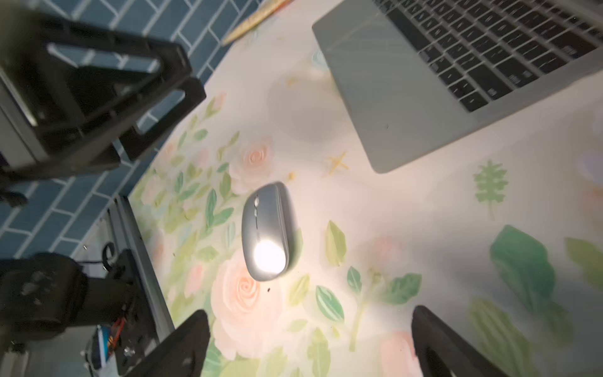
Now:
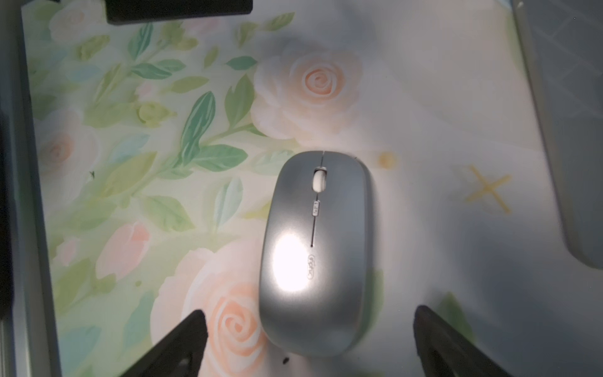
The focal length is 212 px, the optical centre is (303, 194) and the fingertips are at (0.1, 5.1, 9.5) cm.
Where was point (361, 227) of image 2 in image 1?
[277, 211]
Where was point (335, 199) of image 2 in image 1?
[265, 205]
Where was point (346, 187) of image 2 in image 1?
[269, 197]
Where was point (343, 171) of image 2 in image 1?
[267, 191]
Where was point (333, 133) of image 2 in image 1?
[267, 176]
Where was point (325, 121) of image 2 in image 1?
[263, 173]
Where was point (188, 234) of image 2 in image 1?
[217, 257]
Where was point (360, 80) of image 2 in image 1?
[273, 145]
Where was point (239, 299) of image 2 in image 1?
[244, 274]
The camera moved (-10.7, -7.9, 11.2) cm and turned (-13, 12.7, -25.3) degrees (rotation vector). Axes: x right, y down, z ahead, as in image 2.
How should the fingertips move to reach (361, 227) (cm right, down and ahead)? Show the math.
Match in image 1: (277, 211)
Lens distortion: small
With the camera's turn undone = (277, 211) rotated by (13, -12.7, 25.3) degrees = (233, 139)
Shift in x = 233 − 361 = -128 px
Pixels from centre = 233 − 303 = -70 px
Depth = (focal length × move right − pixels from centre × move ahead) / shift = (212 × (-10.7) − (-70) × 11.2) / (-128) = (-2268.4 − (-784)) / (-128) = -1484.4 / (-128) = 11.6 cm
Right of the camera = (x − centre x) × depth / focal length = (361 − 303) × 11.6 / 212 = 3.2 cm
Down from the camera = (y − centre y) × depth / focal length = (227 − 194) × 11.6 / 212 = 1.8 cm
From the fingertips = (right, down, depth) − fingertips = (3.2, 1.8, 11.6) − (0.1, 5.1, 9.5) = (3.1, -3.3, 2.1) cm
Would closing now pinch that exact spot? no
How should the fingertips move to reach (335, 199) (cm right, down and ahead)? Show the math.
Match in image 1: (265, 205)
Lens distortion: small
With the camera's turn undone = (265, 205) rotated by (13, -12.7, 25.3) degrees = (223, 127)
Shift in x = 223 − 335 = -112 px
Pixels from centre = 223 − 303 = -80 px
Depth = (focal length × move right − pixels from centre × move ahead) / shift = (212 × (-10.7) − (-80) × 11.2) / (-112) = (-2268.4 − (-896)) / (-112) = -1372.4 / (-112) = 12.3 cm
Right of the camera = (x − centre x) × depth / focal length = (335 − 303) × 12.3 / 212 = 1.9 cm
Down from the camera = (y − centre y) × depth / focal length = (199 − 194) × 12.3 / 212 = 0.3 cm
From the fingertips = (right, down, depth) − fingertips = (1.9, 0.3, 12.3) − (0.1, 5.1, 9.5) = (1.8, -4.8, 2.8) cm
Would closing now pinch that exact spot? no
